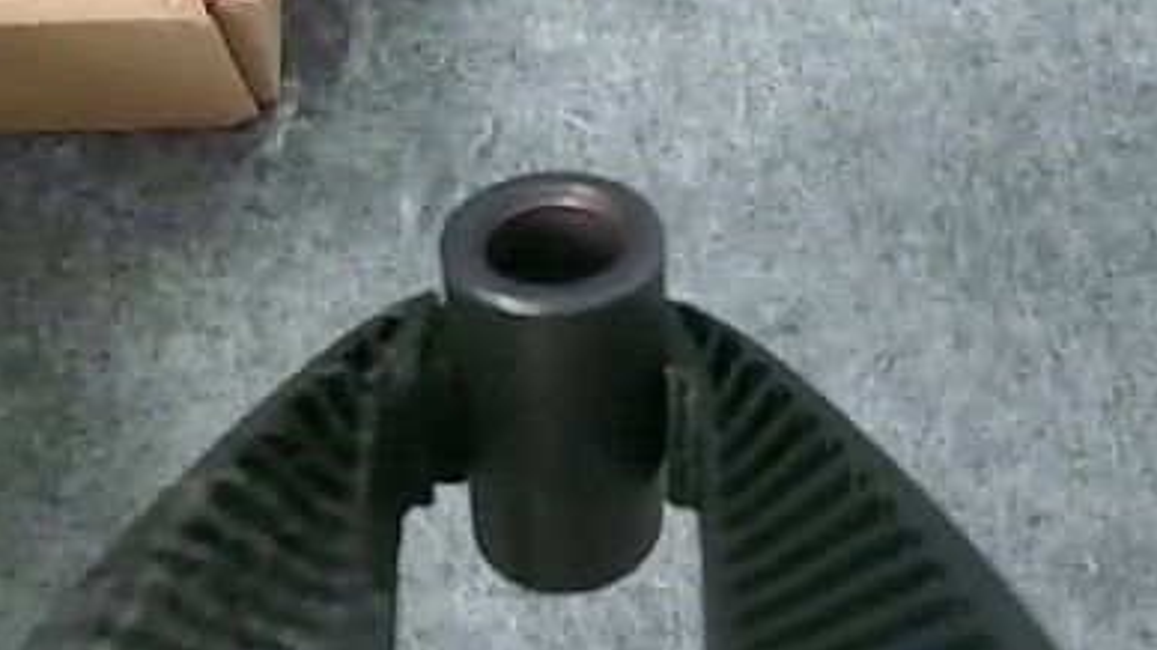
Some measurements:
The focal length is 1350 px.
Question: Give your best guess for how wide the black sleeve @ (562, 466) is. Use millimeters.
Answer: 18 mm

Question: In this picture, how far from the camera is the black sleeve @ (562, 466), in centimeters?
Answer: 12 cm

